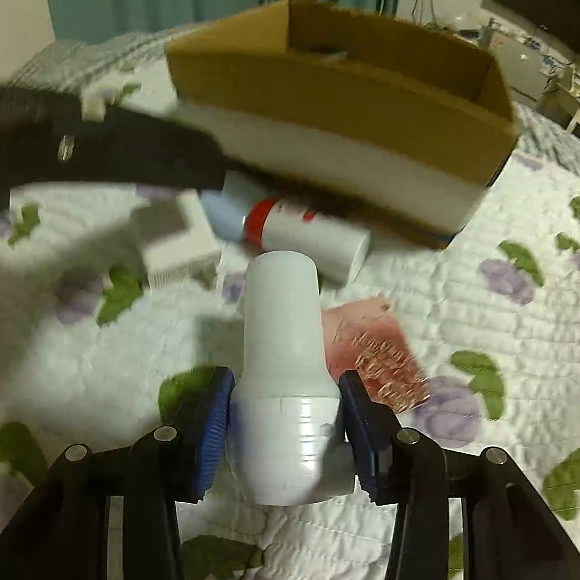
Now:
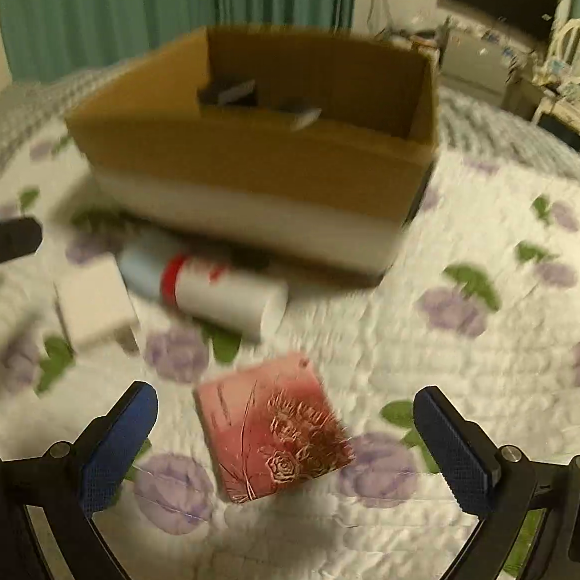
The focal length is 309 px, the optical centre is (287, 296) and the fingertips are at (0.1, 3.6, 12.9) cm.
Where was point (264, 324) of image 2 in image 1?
[353, 266]
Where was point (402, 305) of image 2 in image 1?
[466, 269]
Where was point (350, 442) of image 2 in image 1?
[425, 383]
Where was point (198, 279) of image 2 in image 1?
[289, 219]
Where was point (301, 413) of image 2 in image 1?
[384, 351]
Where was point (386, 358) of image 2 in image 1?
[453, 313]
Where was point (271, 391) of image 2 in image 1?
[356, 330]
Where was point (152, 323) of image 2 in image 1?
[228, 262]
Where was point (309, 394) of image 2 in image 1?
[391, 335]
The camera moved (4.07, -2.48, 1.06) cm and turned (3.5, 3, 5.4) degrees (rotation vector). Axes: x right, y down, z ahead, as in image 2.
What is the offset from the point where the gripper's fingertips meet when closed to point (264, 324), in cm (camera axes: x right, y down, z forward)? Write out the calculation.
Same point in image 1: (353, 266)
Lens distortion: small
Without the rotation = (353, 266) rotated by (-3.5, -3, -5.4) degrees = (334, 280)
Shift in x = 334 - 264 = 70 px
Pixels from centre = 334 - 287 = 47 px
Depth = (focal length * move right - pixels from centre * move ahead) / shift = (309 * 4.07 - 47 * 1.06) / 70 = (1257.63 - 49.82) / 70 = 1207.81 / 70 = 17.3 cm
Right of the camera = (x - centre x) * depth / focal length = (264 - 287) * 17.3 / 309 = -1.3 cm
Down from the camera = (y - centre y) * depth / focal length = (324 - 296) * 17.3 / 309 = 1.6 cm
From the fingertips = (right, down, depth) - fingertips = (-1.3, 1.6, 17.3) - (0.1, 3.6, 12.9) = (-1.4, -2.0, 4.4) cm
Between the fingers? no
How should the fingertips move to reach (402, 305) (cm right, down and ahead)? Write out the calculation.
Same point in image 1: (466, 269)
Lens distortion: too large to triangulate
Depth by eye ~ 18.8 cm
Right of the camera ~ 7.4 cm
Down from the camera ~ 0.6 cm
From the fingertips = (right, down, depth) - fingertips = (7.4, 0.6, 18.8) - (0.1, 3.6, 12.9) = (7.3, -3.0, 5.9) cm
Between the fingers? no
